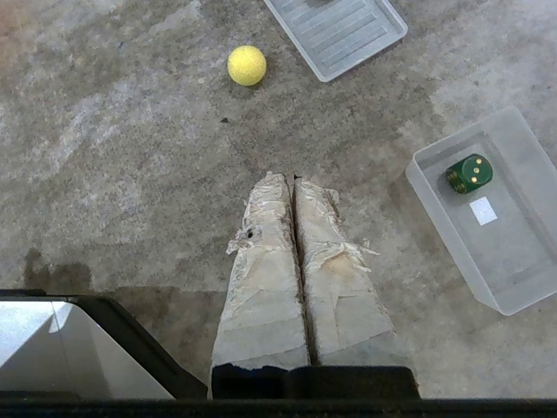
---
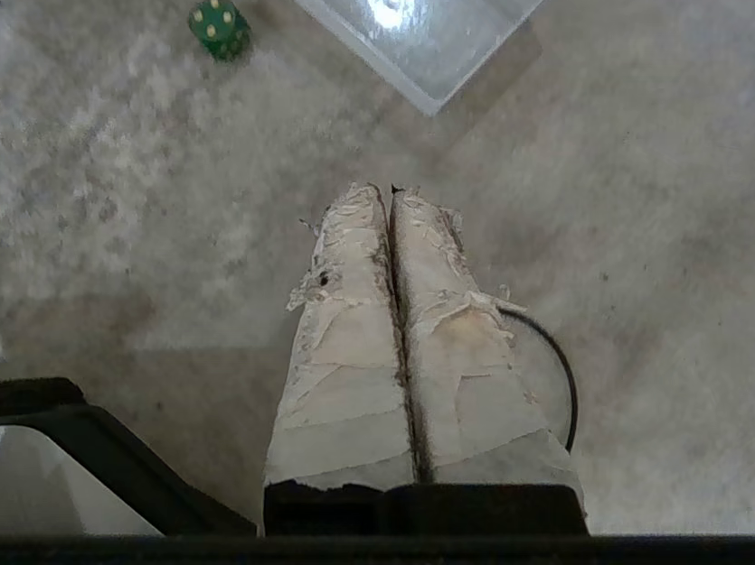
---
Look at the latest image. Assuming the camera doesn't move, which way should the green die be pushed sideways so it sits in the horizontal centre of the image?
right
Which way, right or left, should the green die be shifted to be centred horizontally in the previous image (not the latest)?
left
